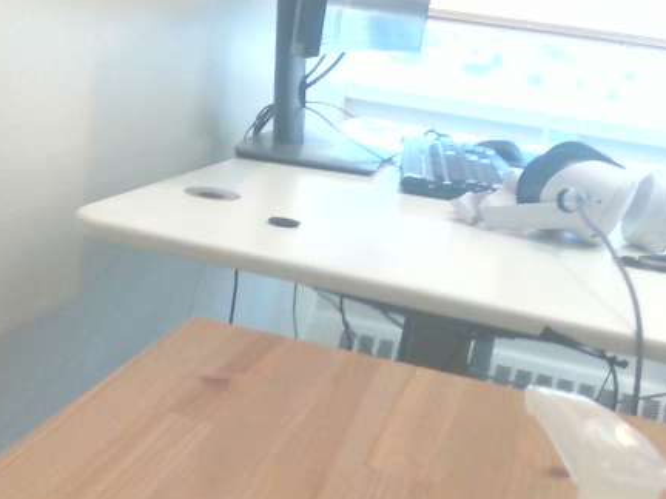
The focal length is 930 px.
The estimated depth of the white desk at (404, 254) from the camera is 994 millimeters.
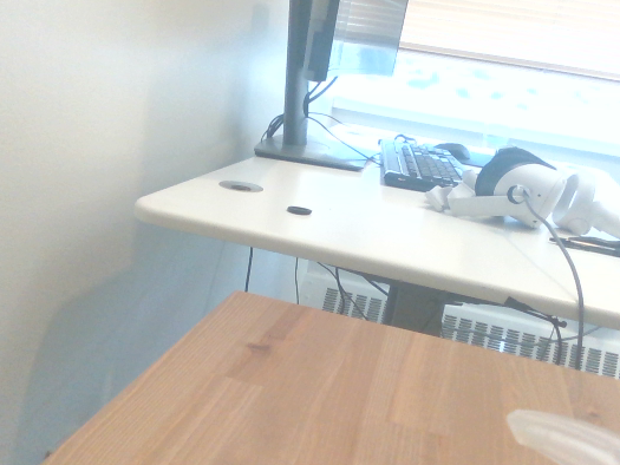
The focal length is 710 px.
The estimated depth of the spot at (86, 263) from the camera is 1018 millimeters.
